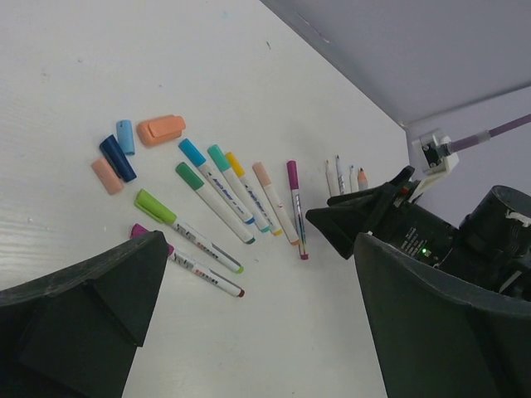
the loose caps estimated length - 4.8 centimeters
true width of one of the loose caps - 2.4 centimeters
